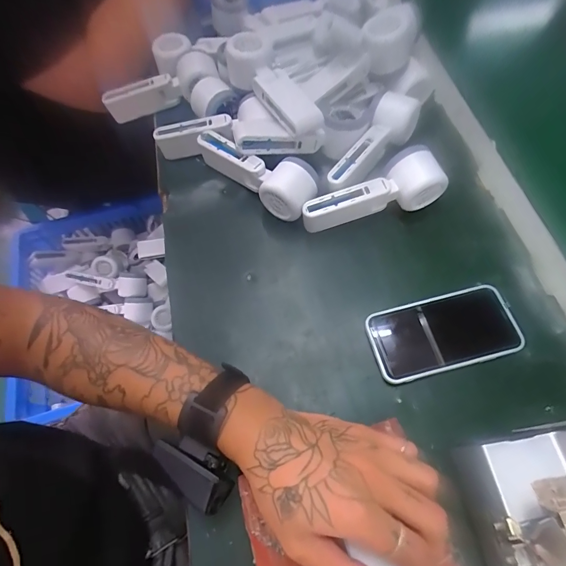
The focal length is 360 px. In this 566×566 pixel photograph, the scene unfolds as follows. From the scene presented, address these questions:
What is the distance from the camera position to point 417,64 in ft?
1.519

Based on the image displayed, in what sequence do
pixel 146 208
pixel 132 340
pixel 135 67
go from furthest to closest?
pixel 146 208 > pixel 135 67 > pixel 132 340

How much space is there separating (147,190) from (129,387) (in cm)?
58.1

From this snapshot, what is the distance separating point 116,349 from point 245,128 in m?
0.278

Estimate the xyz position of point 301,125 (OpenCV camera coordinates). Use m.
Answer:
(0.021, -0.178, 0.412)

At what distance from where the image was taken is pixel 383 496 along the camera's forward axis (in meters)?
0.240

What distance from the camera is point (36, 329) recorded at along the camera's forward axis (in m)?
0.305

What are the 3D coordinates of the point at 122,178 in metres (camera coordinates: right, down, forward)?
(-0.315, -0.206, 0.718)

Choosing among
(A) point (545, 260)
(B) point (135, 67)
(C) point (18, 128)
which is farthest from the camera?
(C) point (18, 128)

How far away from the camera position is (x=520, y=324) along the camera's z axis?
1.206ft

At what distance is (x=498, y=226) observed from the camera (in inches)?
16.35

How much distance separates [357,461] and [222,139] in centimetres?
36.9

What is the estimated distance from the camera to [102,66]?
0.460 metres

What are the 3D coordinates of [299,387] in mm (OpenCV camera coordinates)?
(16, 104, 360)

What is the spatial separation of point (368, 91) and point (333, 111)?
5.5 cm

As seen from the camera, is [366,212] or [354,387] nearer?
[354,387]

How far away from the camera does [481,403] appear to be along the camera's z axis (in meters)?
0.343

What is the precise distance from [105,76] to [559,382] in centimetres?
64.2

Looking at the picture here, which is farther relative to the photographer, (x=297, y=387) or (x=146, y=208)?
(x=146, y=208)

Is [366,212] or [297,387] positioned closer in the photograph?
[297,387]

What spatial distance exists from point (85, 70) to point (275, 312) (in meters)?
0.424

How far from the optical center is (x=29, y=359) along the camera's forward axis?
0.305 m

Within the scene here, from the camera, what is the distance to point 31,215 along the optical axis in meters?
0.835
